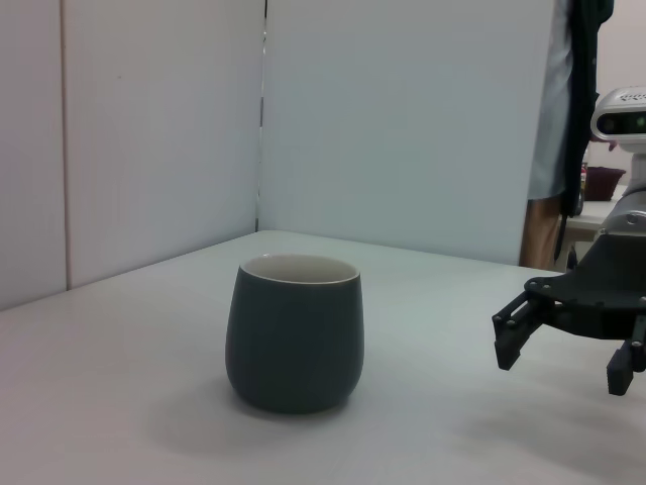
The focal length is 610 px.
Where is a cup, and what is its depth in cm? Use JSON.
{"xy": [295, 332], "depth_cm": 37.6}
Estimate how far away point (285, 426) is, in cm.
37.6
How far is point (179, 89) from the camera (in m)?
0.732
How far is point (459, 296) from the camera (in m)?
0.671
